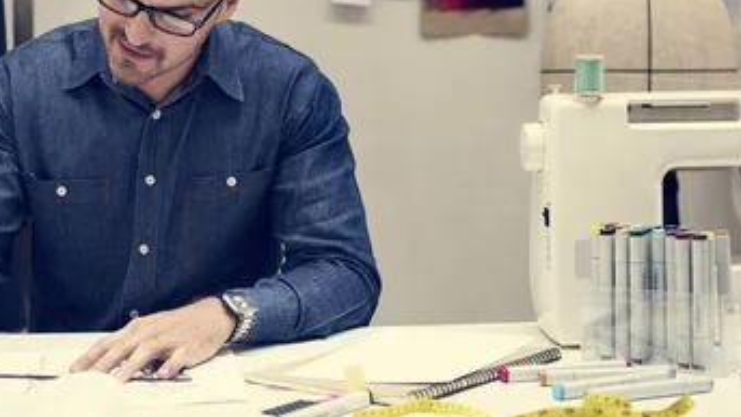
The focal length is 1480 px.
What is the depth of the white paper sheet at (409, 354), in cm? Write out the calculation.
Edges: (291, 373), (529, 339)
Actual size ≈ 31.1 cm
Apparent size = √((529 − 291)² + (373 − 339)²) = 240 px
Distance = focal length × actual size / apparent size = 1480 × 31.1 / 240 = 191.8 cm
